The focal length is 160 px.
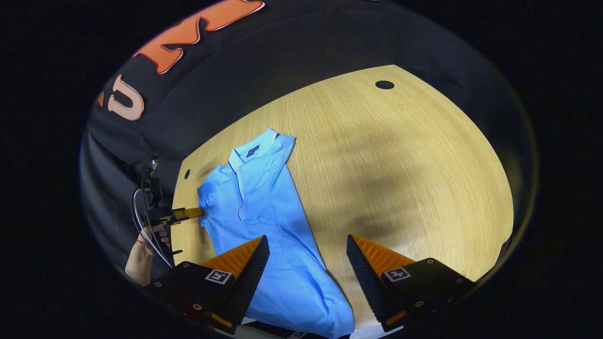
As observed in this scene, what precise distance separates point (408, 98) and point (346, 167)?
10.20 inches

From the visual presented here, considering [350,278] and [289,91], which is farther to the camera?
[289,91]

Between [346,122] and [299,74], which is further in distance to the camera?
[299,74]

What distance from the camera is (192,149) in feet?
2.091

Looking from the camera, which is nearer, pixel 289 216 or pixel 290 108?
pixel 289 216

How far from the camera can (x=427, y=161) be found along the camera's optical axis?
0.189 metres

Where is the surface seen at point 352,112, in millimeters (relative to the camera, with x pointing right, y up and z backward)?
(114, 145, -310)

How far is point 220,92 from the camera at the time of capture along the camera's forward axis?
39.0 cm

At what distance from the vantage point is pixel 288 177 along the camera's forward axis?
0.296m

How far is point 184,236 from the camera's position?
0.380m

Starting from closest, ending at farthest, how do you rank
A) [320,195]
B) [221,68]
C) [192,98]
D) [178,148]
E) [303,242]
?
1. [303,242]
2. [320,195]
3. [221,68]
4. [192,98]
5. [178,148]

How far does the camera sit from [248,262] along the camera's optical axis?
88mm

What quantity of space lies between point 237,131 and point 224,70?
25.9cm

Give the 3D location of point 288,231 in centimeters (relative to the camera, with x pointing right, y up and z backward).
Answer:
(-2.3, -11.8, -23.7)

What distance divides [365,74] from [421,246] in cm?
52.9

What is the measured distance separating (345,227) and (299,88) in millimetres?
500

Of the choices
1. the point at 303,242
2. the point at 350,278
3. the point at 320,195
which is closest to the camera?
the point at 350,278

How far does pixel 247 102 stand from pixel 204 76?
0.204 meters

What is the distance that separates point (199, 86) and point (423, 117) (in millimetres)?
600

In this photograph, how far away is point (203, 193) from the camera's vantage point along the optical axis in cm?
40.9

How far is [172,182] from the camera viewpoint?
2.056 feet

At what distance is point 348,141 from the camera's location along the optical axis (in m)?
0.279

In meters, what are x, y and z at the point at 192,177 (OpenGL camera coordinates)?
(-0.463, -0.033, -0.531)
